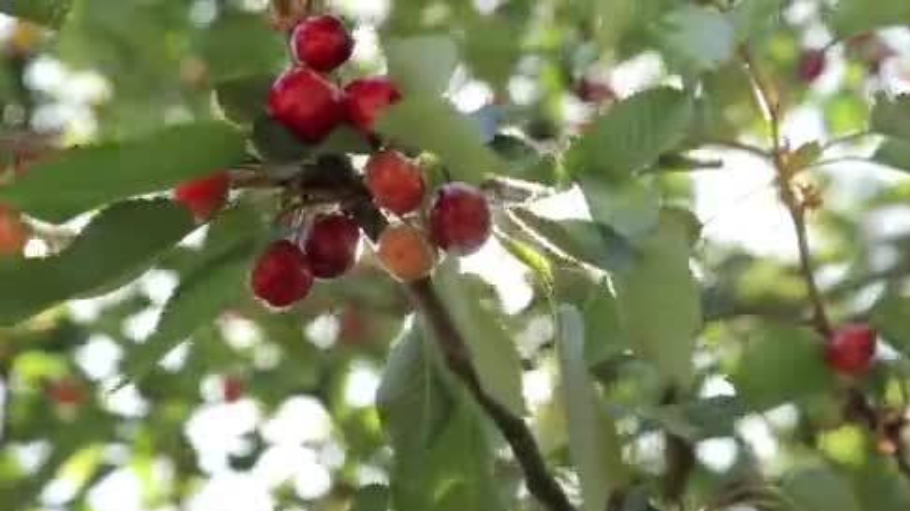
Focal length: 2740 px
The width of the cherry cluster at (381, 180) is 6.5 cm.
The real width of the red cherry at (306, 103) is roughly 1.7 cm.
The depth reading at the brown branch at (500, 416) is 72.0 cm.
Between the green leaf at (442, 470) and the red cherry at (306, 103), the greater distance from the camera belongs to the green leaf.
